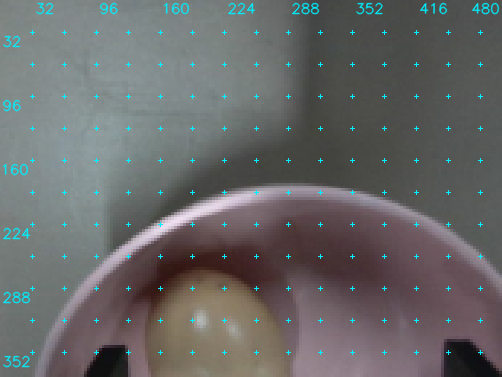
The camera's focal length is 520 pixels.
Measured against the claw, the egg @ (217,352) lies left.
